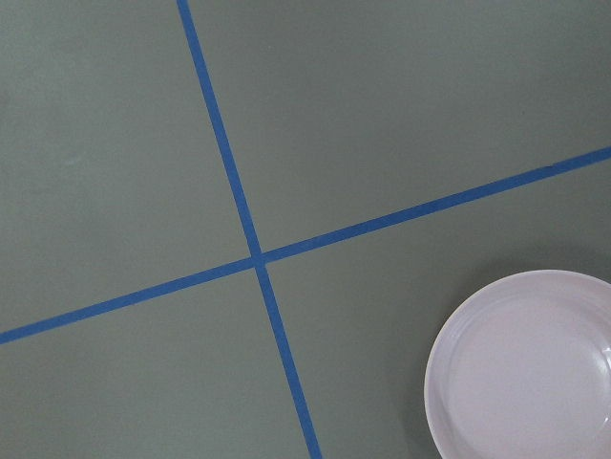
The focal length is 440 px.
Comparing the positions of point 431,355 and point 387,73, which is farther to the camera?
point 387,73

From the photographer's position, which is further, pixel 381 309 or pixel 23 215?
pixel 23 215

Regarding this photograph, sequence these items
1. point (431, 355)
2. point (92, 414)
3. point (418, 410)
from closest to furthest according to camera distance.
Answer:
point (431, 355)
point (418, 410)
point (92, 414)

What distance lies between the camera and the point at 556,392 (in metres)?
0.370

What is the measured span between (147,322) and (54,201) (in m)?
0.148

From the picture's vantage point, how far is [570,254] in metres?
0.380

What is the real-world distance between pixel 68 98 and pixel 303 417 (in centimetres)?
37.3

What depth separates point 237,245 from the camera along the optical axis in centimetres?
40.6

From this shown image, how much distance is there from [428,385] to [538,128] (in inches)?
9.49

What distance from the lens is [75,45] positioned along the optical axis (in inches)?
17.01

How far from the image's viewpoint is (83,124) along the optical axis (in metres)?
0.426

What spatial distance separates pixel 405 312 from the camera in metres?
0.389

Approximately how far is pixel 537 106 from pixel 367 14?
0.568 feet

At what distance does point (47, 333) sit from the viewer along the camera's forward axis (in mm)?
417

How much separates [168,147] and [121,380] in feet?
0.720

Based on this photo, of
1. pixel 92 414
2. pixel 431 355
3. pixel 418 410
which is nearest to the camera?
pixel 431 355

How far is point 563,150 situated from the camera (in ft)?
1.263

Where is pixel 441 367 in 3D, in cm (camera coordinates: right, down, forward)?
(11.4, 11.4, 37.1)

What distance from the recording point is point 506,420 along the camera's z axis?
0.372 meters

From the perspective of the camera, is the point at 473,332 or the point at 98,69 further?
the point at 98,69

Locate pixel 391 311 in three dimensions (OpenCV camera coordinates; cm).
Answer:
(7.6, 7.0, 39.0)

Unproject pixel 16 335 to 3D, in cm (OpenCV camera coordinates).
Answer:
(-27.5, 9.9, 42.0)

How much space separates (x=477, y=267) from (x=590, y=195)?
0.374ft
